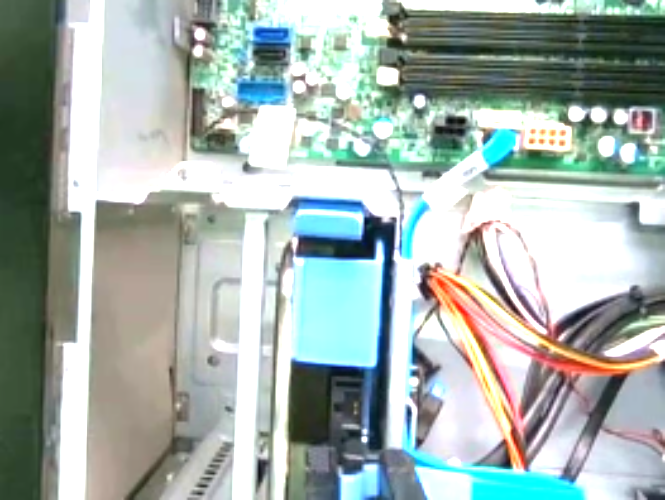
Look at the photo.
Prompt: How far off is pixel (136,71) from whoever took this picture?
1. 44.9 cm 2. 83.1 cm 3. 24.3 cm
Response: 3

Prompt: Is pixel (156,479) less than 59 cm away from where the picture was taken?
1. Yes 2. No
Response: 1

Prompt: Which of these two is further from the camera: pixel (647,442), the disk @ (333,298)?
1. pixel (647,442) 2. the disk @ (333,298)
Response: 1

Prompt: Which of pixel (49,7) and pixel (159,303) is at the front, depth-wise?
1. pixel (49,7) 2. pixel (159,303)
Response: 1

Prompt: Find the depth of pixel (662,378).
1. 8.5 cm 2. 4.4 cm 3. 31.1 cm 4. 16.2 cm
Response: 3

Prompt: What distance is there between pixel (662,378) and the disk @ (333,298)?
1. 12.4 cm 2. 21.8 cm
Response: 2

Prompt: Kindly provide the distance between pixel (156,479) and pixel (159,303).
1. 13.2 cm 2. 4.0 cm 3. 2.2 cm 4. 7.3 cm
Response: 4

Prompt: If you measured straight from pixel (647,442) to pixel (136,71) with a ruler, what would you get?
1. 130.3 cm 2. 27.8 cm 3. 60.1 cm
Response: 2

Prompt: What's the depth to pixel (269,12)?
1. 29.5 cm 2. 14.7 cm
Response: 1

